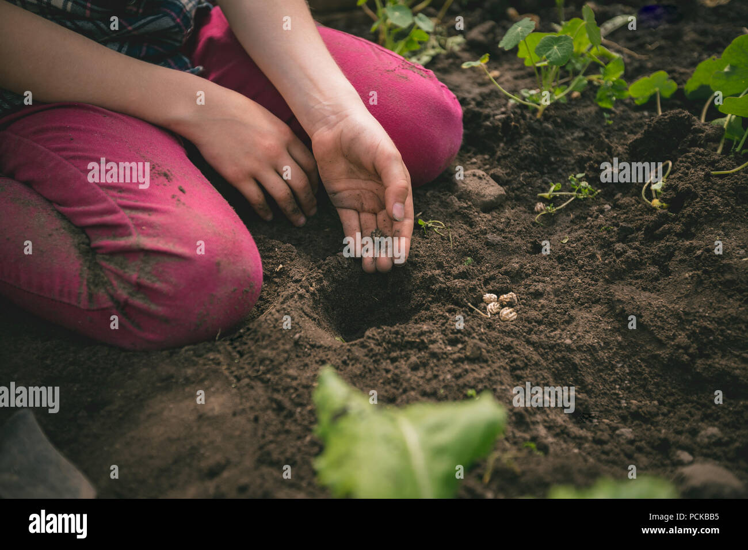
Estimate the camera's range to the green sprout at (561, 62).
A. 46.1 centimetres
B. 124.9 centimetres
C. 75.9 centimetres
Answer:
C
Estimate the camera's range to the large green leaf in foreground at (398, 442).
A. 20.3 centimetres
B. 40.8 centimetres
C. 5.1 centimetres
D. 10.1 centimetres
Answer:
B
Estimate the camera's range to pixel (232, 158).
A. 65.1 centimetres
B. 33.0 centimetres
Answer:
A
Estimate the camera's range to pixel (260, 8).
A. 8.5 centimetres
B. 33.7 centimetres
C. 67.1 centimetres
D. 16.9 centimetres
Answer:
C
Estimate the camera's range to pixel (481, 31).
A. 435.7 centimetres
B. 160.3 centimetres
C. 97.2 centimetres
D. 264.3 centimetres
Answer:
C
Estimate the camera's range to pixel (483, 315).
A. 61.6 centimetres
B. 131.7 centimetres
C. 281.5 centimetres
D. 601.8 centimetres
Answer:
A
